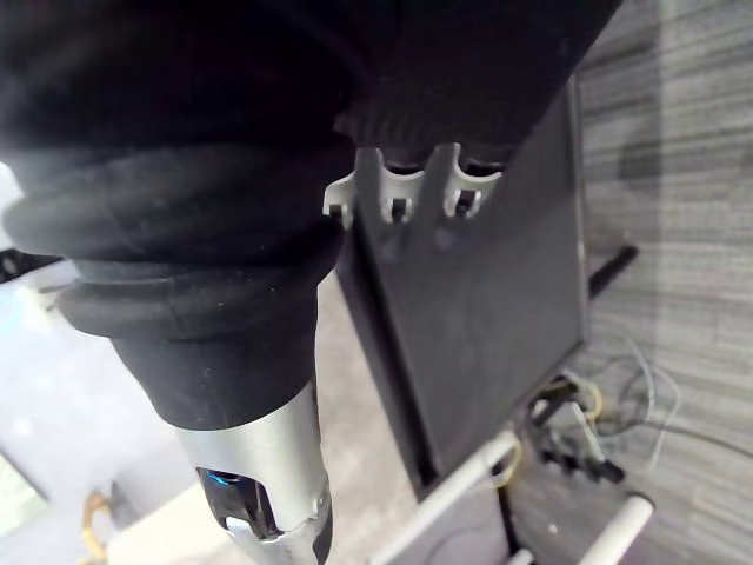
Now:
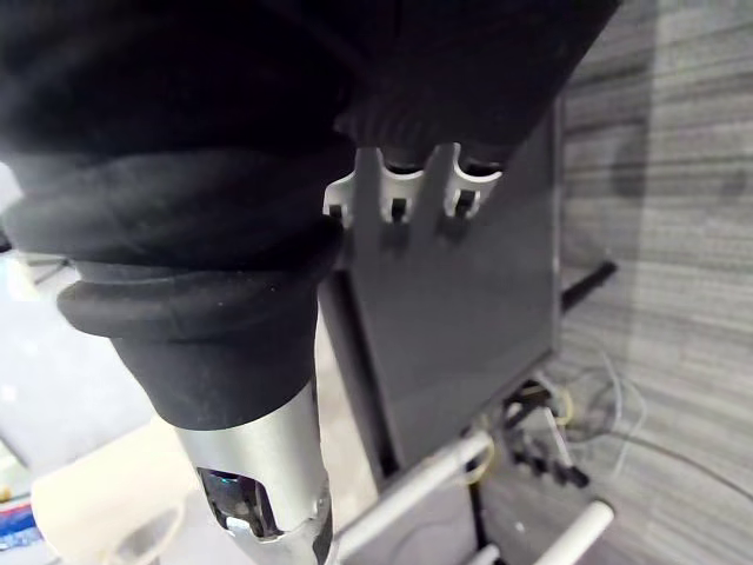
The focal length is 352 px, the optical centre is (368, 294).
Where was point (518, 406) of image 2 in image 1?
[544, 403]
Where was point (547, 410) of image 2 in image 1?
[575, 404]
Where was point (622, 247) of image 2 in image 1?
[642, 229]
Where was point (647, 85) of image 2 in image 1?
[655, 62]
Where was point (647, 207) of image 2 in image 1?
[665, 186]
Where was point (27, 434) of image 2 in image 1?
[47, 468]
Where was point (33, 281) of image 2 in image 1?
[45, 309]
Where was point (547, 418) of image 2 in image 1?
[575, 413]
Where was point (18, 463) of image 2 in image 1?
[37, 495]
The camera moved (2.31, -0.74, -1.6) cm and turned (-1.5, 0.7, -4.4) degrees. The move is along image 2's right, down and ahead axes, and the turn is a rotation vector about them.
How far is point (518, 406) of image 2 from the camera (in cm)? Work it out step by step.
In image 1: (544, 403)
Lens distortion: small
Corrected for the turn = (544, 403) rotated by (1.5, -0.7, 4.4) degrees = (529, 405)
Disparity in x = 529 - 518 = 11 px
Pixels from centre = 529 - 368 = 161 px
Depth = (focal length · move right - pixels from centre · move ahead) / disparity = (352 · 2.31 - 161 · (-1.6)) / 11 = (813.12 - (-257.6)) / 11 = 1070.72 / 11 = 97.3 cm
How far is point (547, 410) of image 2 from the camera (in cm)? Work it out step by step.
In image 1: (575, 404)
Lens distortion: small
Corrected for the turn = (575, 404) rotated by (1.5, -0.7, 4.4) degrees = (559, 408)
Disparity in x = 559 - 547 = 12 px
Pixels from centre = 559 - 368 = 191 px
Depth = (focal length · move right - pixels from centre · move ahead) / disparity = (352 · 2.31 - 191 · (-1.6)) / 12 = (813.12 - (-305.6)) / 12 = 1118.72 / 12 = 93.2 cm
